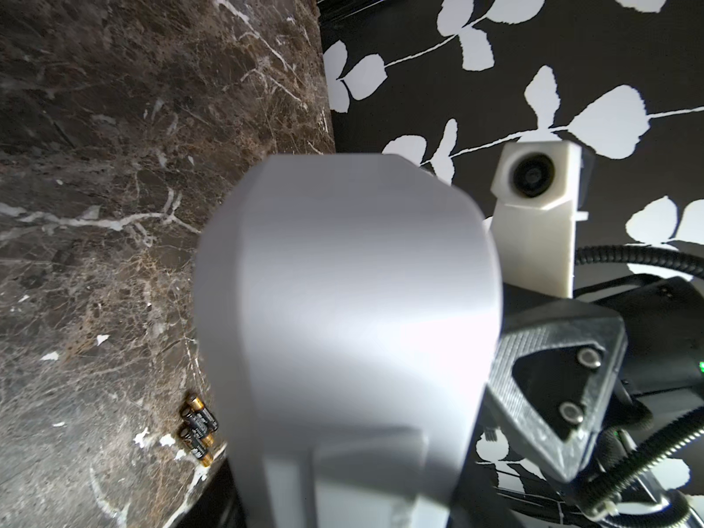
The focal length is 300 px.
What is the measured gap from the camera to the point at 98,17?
0.211 metres

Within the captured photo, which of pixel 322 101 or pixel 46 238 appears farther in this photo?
pixel 322 101

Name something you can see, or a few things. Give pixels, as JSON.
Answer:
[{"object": "little batteries", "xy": [199, 427]}]

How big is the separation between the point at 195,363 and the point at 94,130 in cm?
19.4

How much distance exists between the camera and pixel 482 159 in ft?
1.890

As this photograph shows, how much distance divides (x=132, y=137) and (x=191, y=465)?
0.823 ft

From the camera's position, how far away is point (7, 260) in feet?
0.532

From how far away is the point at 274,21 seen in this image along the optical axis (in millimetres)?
425

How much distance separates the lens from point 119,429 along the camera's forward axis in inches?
8.35

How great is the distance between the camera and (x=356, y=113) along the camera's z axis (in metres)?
0.646

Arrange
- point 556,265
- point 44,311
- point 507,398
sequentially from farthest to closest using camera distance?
1. point 44,311
2. point 556,265
3. point 507,398

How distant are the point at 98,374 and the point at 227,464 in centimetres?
20.2

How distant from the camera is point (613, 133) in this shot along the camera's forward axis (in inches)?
19.49

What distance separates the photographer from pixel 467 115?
22.50 inches

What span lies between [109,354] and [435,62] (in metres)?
0.656

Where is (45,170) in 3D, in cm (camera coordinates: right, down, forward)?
(-19.6, -5.6, 17.9)

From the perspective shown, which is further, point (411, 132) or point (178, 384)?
point (411, 132)

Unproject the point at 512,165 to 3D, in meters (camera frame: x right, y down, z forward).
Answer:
(0.088, -0.051, 0.165)
